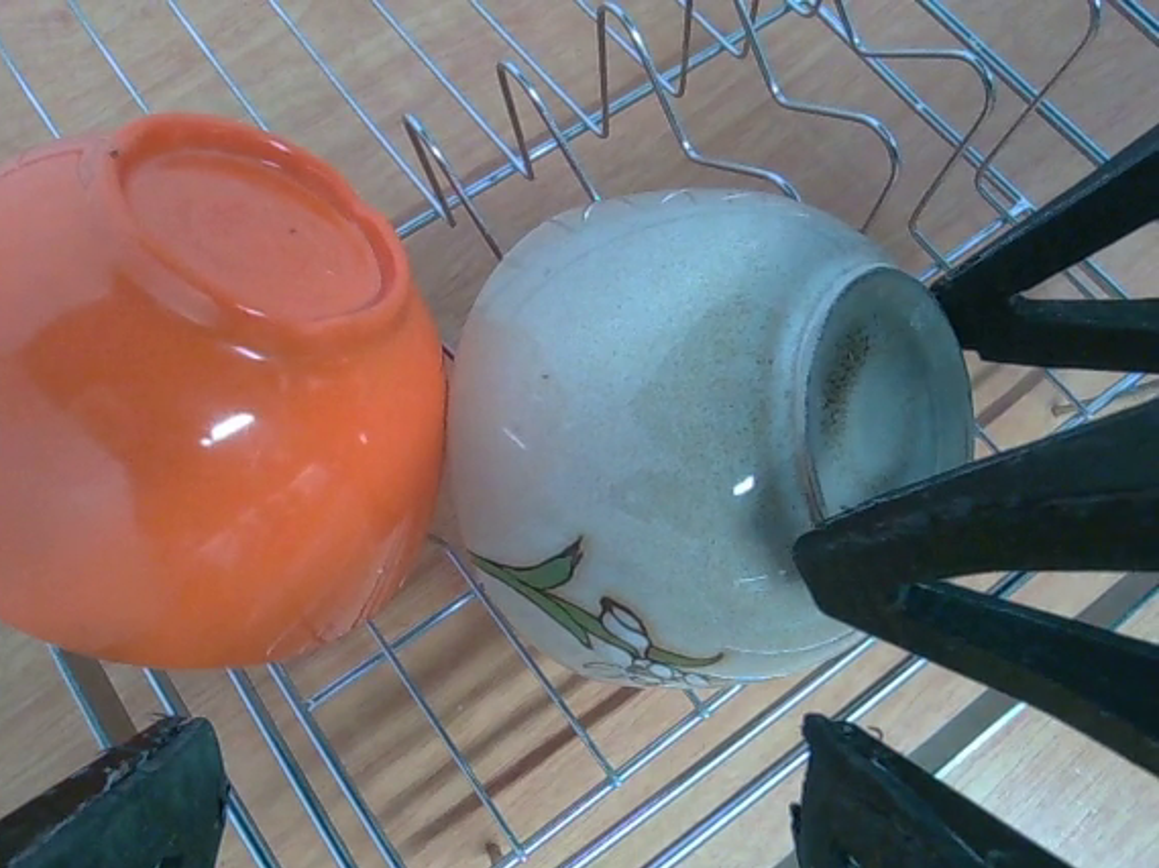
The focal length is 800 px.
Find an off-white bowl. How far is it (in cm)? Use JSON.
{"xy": [671, 428], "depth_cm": 13.3}
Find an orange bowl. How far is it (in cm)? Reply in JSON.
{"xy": [141, 388], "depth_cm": 12.3}
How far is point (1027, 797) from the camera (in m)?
0.23
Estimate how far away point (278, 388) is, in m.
0.13
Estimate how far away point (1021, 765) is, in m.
0.23
